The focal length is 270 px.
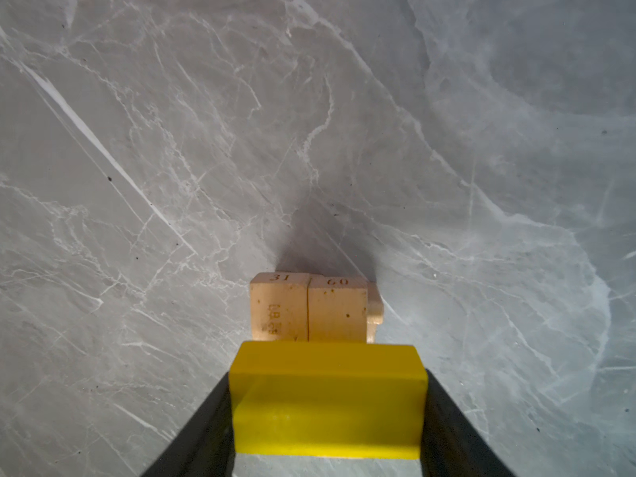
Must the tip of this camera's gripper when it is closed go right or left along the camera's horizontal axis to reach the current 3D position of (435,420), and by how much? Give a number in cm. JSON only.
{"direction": "right", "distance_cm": 3.1}

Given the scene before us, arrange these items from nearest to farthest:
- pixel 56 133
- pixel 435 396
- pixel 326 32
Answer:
pixel 435 396 < pixel 326 32 < pixel 56 133

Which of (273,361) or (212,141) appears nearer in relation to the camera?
(273,361)

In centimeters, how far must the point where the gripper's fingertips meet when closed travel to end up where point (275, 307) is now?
3.3

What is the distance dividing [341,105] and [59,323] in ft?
0.706

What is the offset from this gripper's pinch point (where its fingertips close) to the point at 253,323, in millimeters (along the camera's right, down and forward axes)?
(-29, -15, 17)

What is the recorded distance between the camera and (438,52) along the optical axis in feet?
0.431

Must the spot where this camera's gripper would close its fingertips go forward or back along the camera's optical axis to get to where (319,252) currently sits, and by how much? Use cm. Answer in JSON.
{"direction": "forward", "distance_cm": 5.8}

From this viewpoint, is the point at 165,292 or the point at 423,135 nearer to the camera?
the point at 423,135

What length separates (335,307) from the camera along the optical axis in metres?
0.108

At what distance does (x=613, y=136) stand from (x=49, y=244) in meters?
0.322

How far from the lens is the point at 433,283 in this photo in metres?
0.151

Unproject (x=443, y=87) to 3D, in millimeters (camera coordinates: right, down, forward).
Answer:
(65, -73, 134)

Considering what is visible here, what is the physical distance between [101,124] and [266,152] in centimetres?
9.6

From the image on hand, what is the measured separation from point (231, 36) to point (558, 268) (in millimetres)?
211

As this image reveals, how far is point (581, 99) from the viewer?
5.05 inches

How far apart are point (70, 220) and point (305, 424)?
0.178 m

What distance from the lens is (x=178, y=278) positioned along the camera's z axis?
0.165m

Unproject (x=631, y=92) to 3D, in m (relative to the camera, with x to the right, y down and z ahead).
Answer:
(0.156, -0.068, 0.126)

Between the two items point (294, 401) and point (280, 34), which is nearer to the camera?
point (294, 401)

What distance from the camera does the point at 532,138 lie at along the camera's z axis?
134mm

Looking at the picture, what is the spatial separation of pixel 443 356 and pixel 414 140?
117 millimetres

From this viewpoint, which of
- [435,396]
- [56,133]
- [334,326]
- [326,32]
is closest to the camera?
[435,396]

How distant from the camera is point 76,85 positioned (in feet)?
0.499

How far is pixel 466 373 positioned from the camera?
15.7 cm

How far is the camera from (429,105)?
0.445 ft

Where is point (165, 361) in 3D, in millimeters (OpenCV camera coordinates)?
(-96, 73, 175)
